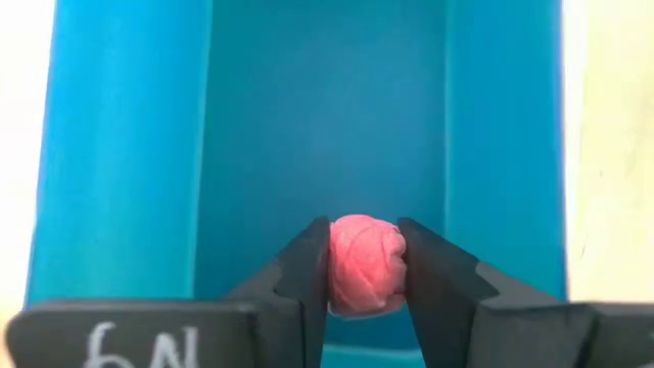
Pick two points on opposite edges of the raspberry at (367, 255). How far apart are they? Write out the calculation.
Actual span ≈ 2.8 cm
Opposite edges: (367, 215), (367, 316)
Span in the image = 316 - 215 = 101 px
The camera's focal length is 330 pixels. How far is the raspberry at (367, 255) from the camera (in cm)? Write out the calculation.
Distance from the camera = focal length * actual span / span in the image = 330 * 2.8 / 101 = 9.1 cm
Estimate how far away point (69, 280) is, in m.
0.101
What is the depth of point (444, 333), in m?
0.071
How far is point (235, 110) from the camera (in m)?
0.149
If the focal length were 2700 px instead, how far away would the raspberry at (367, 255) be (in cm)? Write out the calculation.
Distance from the camera = focal length * actual span / span in the image = 2700 * 2.8 / 101 = 74.9 cm
